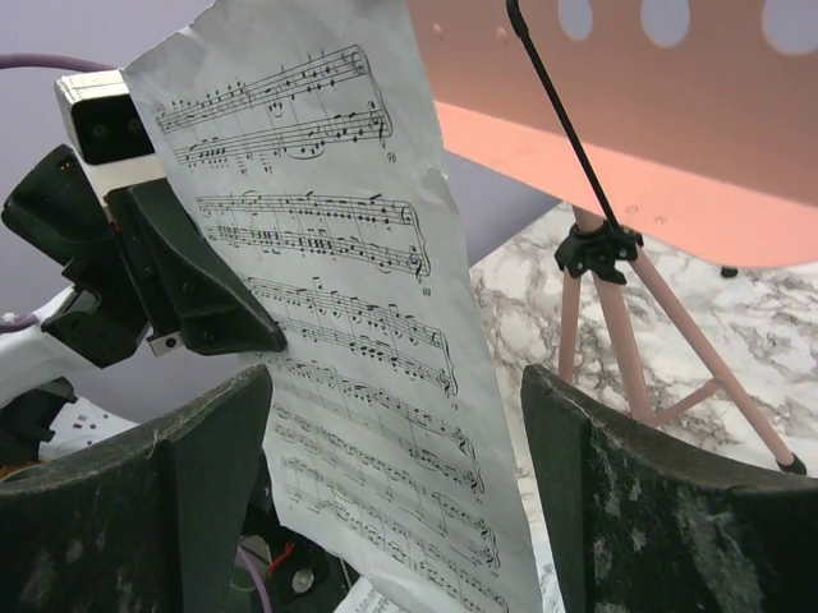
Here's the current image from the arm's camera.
> Would moving the gripper rightward in the image take it from the sheet-music page at pixel (288, 115) toward the thin black rod at pixel (597, 185)?
A) yes
B) no
A)
> If a flashlight at the thin black rod at pixel (597, 185) were aimed straight at the sheet-music page at pixel (288, 115), which way across the photo would its beam point, right or left?
A) left
B) right
A)
